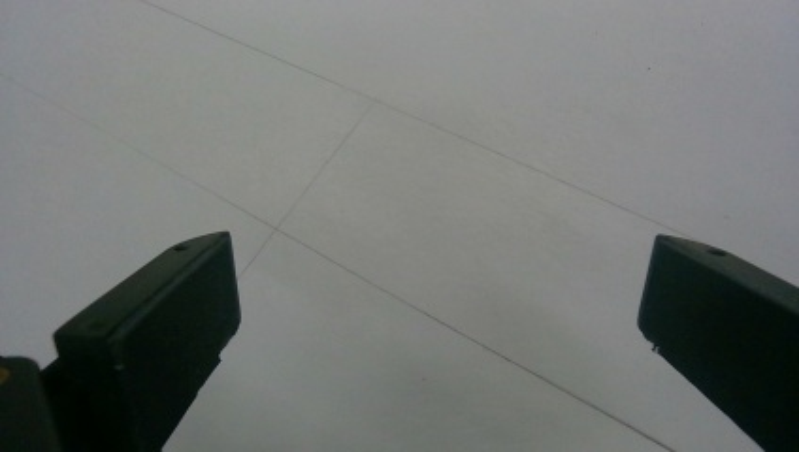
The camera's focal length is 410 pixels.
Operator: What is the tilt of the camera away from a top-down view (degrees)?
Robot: 24°
